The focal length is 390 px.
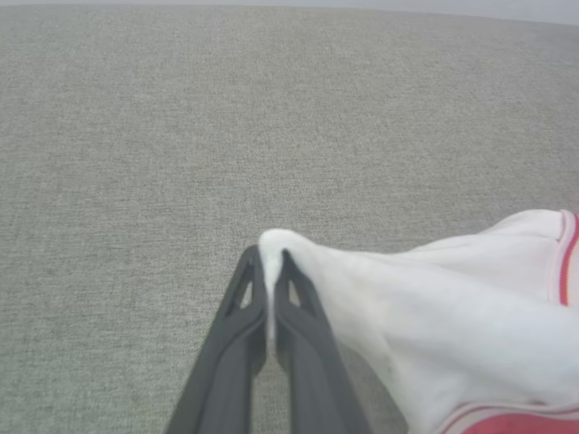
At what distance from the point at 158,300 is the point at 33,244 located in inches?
2.77

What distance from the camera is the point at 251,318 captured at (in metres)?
0.077

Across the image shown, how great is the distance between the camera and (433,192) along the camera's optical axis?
227mm

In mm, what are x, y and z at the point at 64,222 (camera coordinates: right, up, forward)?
(-113, -3, 193)

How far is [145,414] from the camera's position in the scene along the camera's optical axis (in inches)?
5.75

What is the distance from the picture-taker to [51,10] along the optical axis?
374mm

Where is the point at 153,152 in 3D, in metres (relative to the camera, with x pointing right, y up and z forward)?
(-0.080, 0.038, 0.230)

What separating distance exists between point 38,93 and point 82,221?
128 millimetres

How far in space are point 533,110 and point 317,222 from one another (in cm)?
20.4

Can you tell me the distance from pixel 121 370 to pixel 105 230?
7.1 centimetres

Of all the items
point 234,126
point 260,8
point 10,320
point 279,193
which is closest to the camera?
point 10,320

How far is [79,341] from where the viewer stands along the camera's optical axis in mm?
159

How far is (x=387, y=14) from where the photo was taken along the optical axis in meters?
0.396

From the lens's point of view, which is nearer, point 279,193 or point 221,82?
point 279,193

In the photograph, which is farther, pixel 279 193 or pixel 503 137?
pixel 503 137

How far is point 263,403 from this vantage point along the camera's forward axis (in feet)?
0.506

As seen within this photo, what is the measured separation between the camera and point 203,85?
0.919ft

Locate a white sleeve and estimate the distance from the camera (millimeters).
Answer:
(455, 328), 104 millimeters
